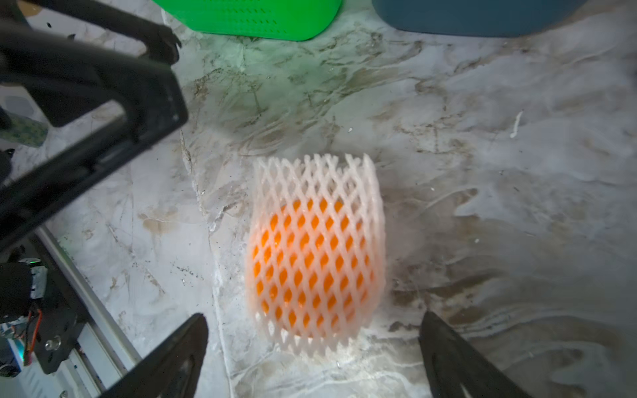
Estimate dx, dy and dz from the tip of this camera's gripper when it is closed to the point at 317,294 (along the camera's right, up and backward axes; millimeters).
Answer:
(1, 5, -19)

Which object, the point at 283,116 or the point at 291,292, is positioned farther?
the point at 283,116

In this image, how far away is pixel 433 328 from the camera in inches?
3.34

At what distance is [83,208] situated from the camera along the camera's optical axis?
28.4cm

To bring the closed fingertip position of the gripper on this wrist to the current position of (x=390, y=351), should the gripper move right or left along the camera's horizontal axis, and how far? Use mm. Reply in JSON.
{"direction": "right", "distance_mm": 50}

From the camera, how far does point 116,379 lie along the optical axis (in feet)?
0.72

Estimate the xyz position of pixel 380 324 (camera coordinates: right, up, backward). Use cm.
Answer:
(4.6, -8.1, -15.3)

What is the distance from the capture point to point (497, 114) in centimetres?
15.2

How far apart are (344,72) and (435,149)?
0.323ft

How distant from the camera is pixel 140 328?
221mm

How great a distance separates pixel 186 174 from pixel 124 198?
0.09 m

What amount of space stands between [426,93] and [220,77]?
207 millimetres

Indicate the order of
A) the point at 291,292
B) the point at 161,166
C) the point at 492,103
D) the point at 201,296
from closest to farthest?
1. the point at 291,292
2. the point at 492,103
3. the point at 201,296
4. the point at 161,166

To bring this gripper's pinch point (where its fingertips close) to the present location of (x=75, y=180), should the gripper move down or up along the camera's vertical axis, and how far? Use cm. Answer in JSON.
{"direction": "up", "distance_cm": 5.5}

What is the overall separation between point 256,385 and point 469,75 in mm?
271

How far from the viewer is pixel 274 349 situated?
174mm

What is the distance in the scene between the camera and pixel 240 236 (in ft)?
0.66

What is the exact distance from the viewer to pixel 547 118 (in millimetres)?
143

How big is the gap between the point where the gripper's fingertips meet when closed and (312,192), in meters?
0.06

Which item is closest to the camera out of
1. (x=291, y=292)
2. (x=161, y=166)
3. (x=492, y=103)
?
(x=291, y=292)

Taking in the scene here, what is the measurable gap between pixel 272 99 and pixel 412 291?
0.19 m

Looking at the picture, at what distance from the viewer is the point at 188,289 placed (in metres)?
0.21

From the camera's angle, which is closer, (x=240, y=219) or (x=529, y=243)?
(x=529, y=243)

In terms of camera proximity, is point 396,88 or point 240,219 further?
point 240,219

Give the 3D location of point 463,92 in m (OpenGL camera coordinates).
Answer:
(0.109, 0.071, -0.162)

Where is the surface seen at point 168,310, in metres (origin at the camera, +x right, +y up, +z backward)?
(-0.139, -0.101, -0.213)

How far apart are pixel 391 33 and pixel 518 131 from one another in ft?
0.39
